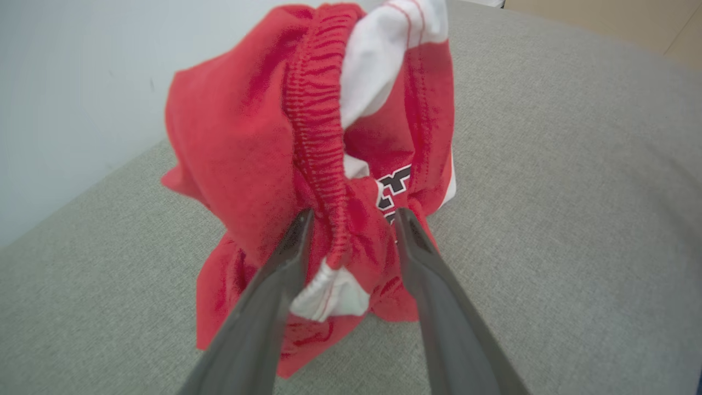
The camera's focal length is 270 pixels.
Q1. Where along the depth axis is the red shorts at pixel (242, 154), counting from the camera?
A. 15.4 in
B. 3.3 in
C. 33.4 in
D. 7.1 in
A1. B.

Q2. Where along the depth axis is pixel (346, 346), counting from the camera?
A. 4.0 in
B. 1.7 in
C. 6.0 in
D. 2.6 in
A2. C.

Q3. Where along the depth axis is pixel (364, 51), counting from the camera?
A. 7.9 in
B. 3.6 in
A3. B.

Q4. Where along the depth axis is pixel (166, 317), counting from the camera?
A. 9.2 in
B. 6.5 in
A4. B.

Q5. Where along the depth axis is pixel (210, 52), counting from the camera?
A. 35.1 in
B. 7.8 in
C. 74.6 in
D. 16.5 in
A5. D.

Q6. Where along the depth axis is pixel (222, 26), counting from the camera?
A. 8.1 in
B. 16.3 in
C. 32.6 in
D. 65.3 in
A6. B.

